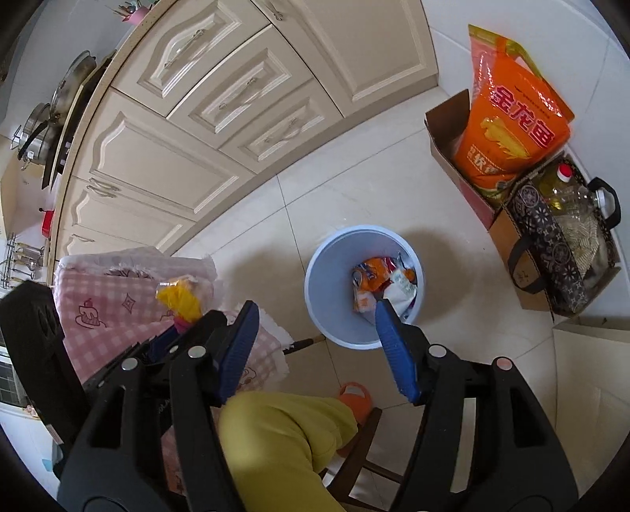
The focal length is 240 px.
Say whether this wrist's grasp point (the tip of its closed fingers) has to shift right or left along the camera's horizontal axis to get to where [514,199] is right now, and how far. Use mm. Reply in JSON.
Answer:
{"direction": "right", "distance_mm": 369}

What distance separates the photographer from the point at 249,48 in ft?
1.495

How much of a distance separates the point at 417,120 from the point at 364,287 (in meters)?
0.618

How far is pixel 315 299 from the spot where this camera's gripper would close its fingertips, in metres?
0.400

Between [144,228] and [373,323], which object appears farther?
[144,228]

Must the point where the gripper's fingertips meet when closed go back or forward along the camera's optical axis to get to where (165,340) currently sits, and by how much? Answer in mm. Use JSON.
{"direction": "forward", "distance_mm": 21}

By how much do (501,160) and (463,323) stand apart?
439mm

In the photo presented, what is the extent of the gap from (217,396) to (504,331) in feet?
2.400

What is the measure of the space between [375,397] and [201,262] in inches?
24.37

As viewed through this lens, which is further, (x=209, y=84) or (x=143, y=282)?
(x=209, y=84)

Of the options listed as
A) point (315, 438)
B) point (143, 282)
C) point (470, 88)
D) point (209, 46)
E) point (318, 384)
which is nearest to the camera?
point (315, 438)

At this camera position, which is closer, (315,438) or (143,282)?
(315,438)

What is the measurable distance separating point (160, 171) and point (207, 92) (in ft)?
1.177

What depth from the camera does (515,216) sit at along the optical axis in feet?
1.144

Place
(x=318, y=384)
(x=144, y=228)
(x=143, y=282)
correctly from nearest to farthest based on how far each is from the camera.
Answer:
(x=143, y=282), (x=318, y=384), (x=144, y=228)

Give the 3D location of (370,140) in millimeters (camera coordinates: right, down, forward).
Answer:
(195, -369, 816)

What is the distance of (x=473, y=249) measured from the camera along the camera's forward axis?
0.593 metres

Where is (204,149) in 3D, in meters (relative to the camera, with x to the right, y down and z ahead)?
(-0.382, -0.314, 0.720)

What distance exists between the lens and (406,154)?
0.744 metres

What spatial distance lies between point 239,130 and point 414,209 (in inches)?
24.03

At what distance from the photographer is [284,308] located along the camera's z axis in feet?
2.734

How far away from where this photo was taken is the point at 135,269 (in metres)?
0.326

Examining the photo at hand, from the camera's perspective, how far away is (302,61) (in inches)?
21.28

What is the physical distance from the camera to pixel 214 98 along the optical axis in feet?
1.846

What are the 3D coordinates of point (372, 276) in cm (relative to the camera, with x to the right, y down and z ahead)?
(14.9, 9.2, 64.0)

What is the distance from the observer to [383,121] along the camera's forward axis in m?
0.806

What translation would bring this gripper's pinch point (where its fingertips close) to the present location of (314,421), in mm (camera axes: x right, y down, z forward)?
(-5, 228, 159)
